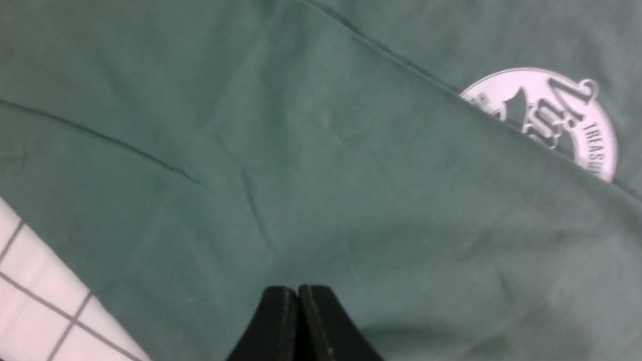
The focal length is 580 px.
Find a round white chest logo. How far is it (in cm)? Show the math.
Location: (538, 101)
Opposite edges: (535, 139), (569, 78)
Apparent size = sqrt((569 - 535)^2 + (139 - 78)^2) = 70 px
Real size: about 3.3 cm
Distance from the camera = focal length * real size / apparent size = 580 * 3.3 / 70 = 27.3 cm
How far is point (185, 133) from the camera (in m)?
0.285
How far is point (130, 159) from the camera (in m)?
0.286
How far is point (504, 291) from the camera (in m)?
0.277
